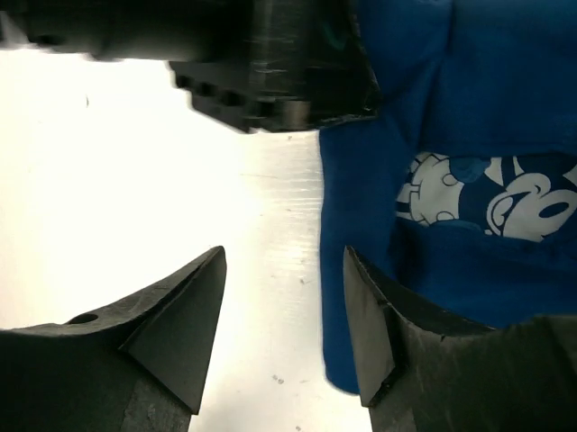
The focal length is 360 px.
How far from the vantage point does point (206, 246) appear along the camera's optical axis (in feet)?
0.906

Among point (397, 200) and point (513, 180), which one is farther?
point (397, 200)

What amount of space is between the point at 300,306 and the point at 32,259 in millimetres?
307

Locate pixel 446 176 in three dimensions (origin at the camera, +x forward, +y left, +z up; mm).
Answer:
(197, -84, 21)

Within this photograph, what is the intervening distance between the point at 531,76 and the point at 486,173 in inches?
1.97

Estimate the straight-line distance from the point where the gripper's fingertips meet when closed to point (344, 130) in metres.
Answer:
0.084

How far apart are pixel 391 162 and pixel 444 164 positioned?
0.031m

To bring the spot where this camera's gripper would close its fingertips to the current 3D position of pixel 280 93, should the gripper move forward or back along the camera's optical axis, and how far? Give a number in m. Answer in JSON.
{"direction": "back", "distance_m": 0.035}

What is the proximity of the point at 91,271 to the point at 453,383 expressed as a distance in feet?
1.175

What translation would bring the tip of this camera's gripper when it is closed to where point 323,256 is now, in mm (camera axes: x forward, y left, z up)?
(52, -21, -5)

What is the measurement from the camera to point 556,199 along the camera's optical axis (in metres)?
0.177

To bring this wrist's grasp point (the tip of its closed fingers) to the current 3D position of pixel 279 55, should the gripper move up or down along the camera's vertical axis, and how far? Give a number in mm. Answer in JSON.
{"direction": "up", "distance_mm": 68}

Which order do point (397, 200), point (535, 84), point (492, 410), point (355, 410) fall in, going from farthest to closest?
point (355, 410)
point (397, 200)
point (535, 84)
point (492, 410)

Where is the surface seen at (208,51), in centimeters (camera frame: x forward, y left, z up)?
(11.7, 2.9, 5.4)

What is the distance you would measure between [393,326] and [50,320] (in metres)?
0.421

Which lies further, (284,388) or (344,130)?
(284,388)

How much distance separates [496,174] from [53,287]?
16.16 inches

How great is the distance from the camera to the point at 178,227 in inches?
11.22

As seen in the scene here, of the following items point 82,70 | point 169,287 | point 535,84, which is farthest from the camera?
point 82,70

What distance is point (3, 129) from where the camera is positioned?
0.357m

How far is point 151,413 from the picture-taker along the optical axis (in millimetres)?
78

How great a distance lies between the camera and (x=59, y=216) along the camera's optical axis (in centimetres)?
34.2

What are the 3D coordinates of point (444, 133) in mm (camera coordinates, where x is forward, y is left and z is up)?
(191, -81, 44)

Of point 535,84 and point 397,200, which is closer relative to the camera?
point 535,84

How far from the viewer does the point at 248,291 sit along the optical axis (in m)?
0.267

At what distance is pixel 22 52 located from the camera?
328mm

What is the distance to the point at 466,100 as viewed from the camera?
0.183 metres
